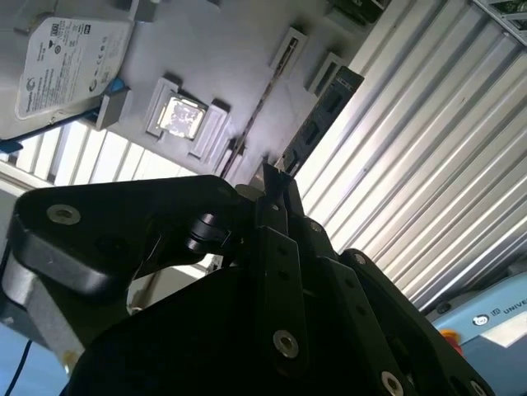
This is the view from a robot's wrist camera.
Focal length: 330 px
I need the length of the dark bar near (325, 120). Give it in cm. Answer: 5.3
